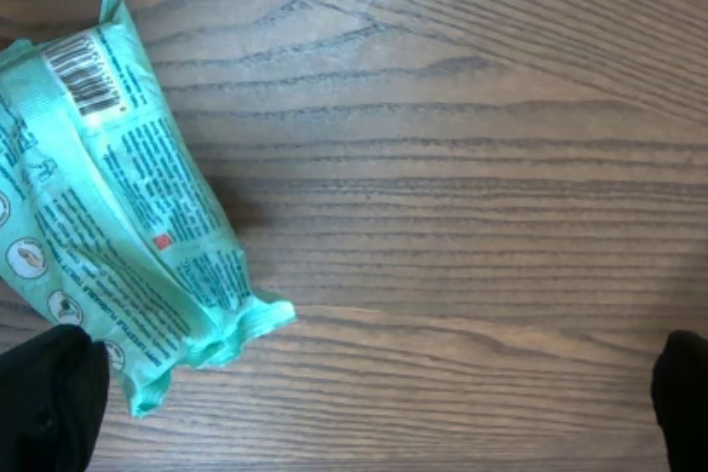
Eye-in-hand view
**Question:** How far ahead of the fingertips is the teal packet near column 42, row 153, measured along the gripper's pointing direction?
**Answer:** 3.1 inches

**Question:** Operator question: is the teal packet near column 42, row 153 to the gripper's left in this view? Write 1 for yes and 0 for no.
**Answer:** 1

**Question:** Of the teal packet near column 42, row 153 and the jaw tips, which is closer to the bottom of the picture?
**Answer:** the jaw tips

